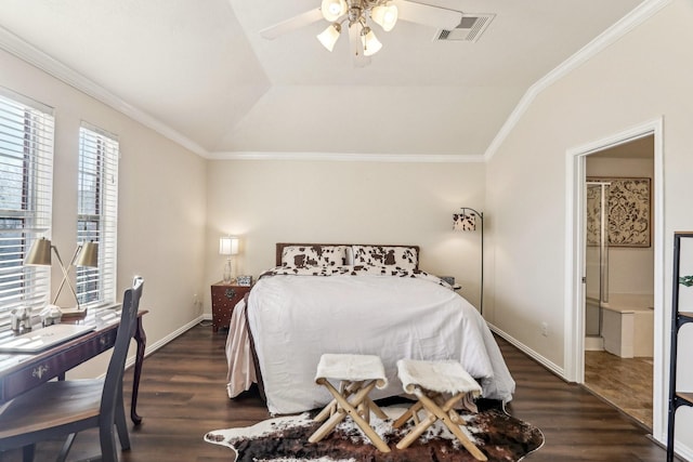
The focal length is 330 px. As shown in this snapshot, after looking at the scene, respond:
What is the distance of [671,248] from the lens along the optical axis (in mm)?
2016

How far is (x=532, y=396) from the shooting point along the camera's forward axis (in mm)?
2621

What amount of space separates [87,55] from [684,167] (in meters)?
3.97

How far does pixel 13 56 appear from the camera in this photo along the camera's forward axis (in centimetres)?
200

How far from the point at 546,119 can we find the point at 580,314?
1904 millimetres

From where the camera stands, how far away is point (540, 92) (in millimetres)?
3375

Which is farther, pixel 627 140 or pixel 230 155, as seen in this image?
pixel 230 155

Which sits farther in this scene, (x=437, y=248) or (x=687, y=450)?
(x=437, y=248)

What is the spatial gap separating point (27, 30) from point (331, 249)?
344cm

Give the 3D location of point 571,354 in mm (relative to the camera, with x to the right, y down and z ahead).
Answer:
(1997, 1097, 2891)

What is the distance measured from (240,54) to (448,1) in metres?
1.77

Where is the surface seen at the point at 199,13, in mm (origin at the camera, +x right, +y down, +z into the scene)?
(-1047, -1553, 2320)

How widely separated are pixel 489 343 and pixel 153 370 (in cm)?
293

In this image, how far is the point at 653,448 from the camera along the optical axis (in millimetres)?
2002

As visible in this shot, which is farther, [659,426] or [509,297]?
[509,297]

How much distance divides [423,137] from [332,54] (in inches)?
75.0

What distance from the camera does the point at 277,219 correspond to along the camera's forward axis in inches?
188

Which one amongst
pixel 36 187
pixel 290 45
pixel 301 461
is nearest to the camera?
pixel 301 461

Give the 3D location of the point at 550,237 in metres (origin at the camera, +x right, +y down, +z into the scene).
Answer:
(2.00, 0.06, 3.19)

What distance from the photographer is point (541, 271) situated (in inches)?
131

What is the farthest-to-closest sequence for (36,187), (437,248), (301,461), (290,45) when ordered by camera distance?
(437,248)
(290,45)
(36,187)
(301,461)

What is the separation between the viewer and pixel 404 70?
321cm

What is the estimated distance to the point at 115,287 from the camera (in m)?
2.92
